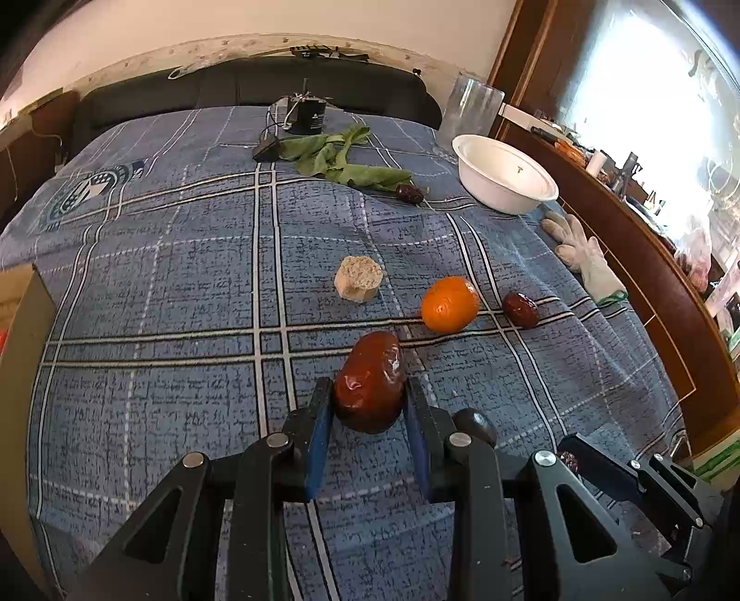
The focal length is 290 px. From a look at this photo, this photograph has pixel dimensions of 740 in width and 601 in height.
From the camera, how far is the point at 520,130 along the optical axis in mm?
762

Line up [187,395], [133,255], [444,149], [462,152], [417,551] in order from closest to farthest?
[417,551] → [187,395] → [133,255] → [462,152] → [444,149]

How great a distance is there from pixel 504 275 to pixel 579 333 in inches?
3.15

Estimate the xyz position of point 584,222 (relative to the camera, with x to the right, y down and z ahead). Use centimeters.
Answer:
(55.4, -22.9, 55.0)

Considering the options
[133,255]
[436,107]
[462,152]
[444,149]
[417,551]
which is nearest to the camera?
[417,551]

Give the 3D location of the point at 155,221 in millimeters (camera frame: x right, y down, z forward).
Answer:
(-168, -71, 170)

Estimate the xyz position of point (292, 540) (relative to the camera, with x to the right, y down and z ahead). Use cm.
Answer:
(-3.0, 9.1, 8.2)

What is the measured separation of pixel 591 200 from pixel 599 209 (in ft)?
0.113

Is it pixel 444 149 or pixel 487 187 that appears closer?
pixel 487 187

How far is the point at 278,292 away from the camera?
0.158m

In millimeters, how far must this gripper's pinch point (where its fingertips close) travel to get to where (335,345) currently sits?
29

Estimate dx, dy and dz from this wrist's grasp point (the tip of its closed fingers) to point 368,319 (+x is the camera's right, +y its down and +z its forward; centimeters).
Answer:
(0.0, -3.0, 3.2)

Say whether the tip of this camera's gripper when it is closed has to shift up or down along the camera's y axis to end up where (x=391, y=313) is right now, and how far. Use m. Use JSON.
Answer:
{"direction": "up", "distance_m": 0.034}

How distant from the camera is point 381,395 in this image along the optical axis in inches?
4.09

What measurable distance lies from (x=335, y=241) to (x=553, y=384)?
18.2 cm

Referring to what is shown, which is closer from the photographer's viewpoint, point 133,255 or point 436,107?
point 133,255

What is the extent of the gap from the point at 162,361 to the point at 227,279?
0.063 meters

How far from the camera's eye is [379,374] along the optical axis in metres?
0.109

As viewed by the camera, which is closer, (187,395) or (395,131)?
(187,395)

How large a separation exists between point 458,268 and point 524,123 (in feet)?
2.881

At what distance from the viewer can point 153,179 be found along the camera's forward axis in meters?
0.207

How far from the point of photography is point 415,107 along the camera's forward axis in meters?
0.987

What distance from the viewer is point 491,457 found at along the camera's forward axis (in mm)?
68

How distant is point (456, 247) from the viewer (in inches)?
8.30

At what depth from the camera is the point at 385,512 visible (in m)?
0.098

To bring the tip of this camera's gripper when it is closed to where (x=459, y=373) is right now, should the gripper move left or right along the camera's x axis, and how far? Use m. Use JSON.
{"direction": "right", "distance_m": 0.051}

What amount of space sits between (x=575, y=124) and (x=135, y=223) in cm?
129.3
